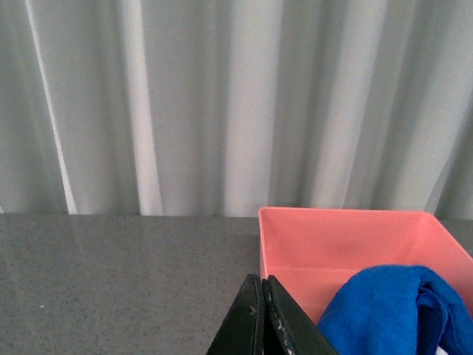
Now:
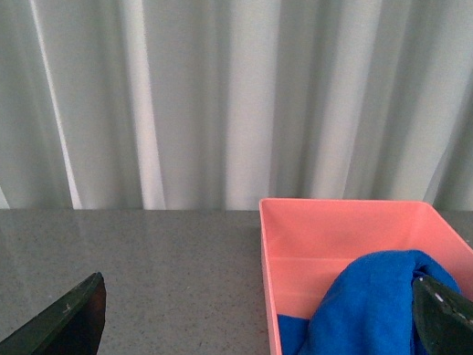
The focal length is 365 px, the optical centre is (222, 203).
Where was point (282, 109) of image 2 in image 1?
[283, 115]
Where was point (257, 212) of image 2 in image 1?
[256, 219]
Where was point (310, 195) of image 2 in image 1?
[311, 203]
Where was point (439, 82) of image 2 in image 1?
[443, 90]
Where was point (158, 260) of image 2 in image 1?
[154, 269]
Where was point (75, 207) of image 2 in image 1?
[70, 212]
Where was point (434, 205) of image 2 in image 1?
[436, 215]
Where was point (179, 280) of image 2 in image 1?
[175, 290]
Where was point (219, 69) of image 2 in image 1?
[219, 74]
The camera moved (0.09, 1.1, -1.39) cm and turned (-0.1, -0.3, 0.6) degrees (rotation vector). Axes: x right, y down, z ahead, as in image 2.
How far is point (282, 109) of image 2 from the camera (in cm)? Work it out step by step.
Match in image 1: (283, 115)
Lens distortion: small
Corrected for the turn = (283, 115) rotated by (0.1, 0.3, -0.6) degrees = (284, 114)
Shift in y = 114 - 109 = 5 px, too small to triangulate
Depth by eye: about 63.7 cm
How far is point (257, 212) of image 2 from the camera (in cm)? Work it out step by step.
Match in image 1: (256, 219)
Lens distortion: small
Corrected for the turn = (256, 219) rotated by (0.1, 0.3, -0.6) degrees = (258, 218)
Shift in y = 218 - 212 = 6 px, too small to triangulate
Depth by eye: about 72.0 cm
